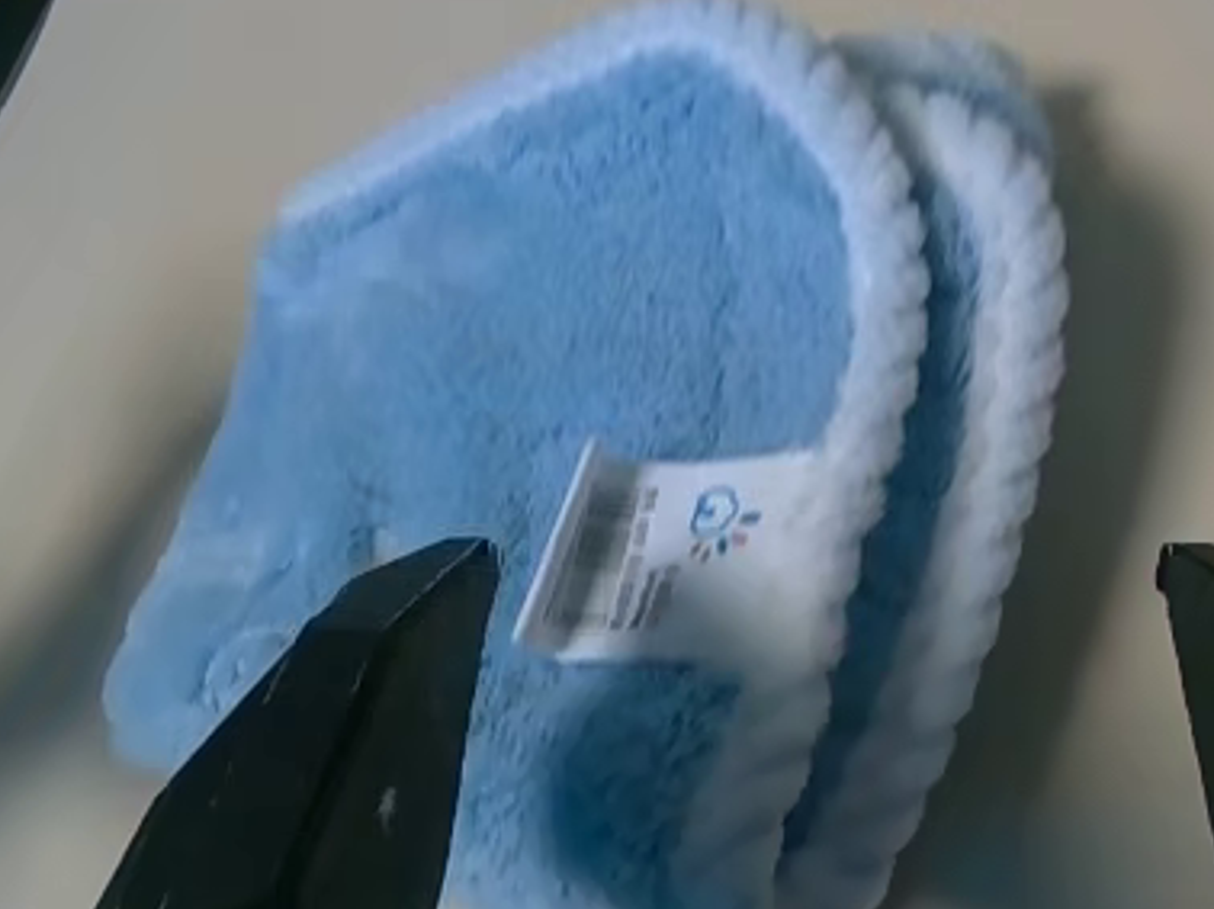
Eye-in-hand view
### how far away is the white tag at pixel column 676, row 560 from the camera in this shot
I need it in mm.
Around 142 mm.

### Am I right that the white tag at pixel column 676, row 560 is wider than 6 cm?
no

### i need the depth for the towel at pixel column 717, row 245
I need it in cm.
Close to 15.5 cm.

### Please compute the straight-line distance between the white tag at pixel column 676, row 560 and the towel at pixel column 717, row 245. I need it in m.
roughly 0.040 m

